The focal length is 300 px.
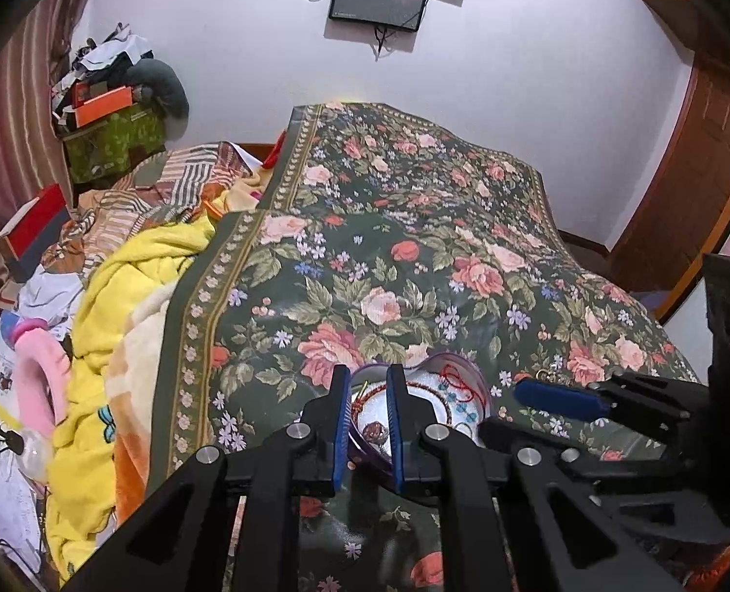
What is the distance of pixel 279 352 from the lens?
208 millimetres

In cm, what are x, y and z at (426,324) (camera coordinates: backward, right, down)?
(-25.8, 5.3, 2.5)

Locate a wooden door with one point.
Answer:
(697, 171)

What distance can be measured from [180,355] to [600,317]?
46.1cm

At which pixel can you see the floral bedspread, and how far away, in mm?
[395, 258], 291 mm

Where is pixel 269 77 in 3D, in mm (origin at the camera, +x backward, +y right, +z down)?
(-1112, -470, -1061)

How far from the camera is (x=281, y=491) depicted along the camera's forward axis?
0.183ft

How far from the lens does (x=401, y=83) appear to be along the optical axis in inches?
46.30

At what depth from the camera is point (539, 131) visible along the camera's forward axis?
129.7 centimetres

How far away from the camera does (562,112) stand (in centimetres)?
117.9

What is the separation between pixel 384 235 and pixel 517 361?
18.5 cm

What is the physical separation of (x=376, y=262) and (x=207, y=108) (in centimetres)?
154.5

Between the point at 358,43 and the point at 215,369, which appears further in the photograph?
the point at 358,43

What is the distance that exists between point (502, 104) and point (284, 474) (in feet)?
5.657

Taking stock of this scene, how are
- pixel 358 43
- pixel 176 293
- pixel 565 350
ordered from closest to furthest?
pixel 176 293 → pixel 565 350 → pixel 358 43

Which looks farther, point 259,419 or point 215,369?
point 215,369

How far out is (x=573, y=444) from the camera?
90 millimetres

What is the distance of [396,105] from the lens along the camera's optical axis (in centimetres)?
126.4

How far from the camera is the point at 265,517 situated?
0.156ft
